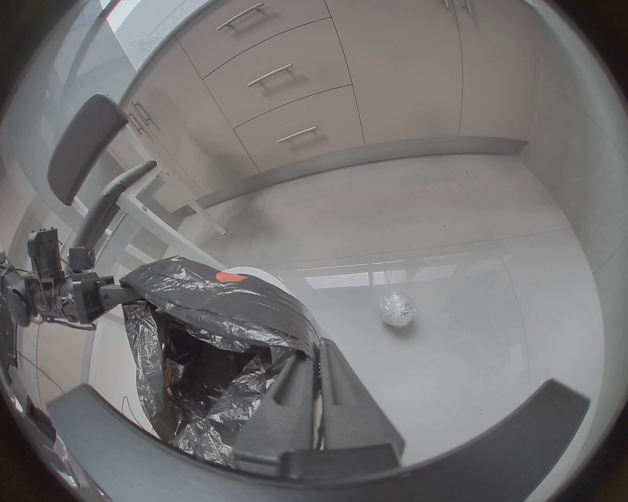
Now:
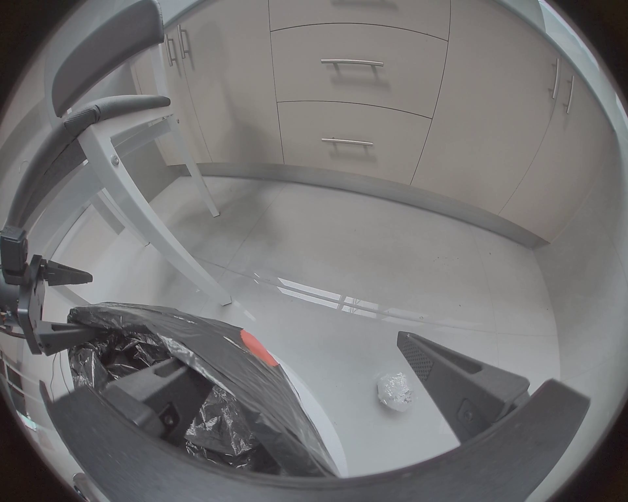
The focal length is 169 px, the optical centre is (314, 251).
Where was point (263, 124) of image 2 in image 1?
[231, 149]
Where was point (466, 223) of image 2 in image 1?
[436, 155]
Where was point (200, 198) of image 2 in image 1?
[207, 227]
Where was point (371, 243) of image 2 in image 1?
[349, 204]
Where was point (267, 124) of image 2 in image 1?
[234, 148]
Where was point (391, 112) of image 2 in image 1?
[317, 95]
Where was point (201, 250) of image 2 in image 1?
[222, 262]
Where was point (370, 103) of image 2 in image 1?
[299, 97]
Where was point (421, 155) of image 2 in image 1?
[360, 116]
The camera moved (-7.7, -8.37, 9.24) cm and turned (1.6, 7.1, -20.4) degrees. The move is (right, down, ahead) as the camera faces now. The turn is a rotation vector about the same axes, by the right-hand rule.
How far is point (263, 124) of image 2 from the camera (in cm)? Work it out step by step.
In image 1: (231, 149)
Lens distortion: too large to triangulate
Depth by eye ≈ 47.7 cm
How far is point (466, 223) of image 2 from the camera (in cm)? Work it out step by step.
In image 1: (436, 155)
Lens distortion: too large to triangulate
Depth by eye ≈ 55.2 cm
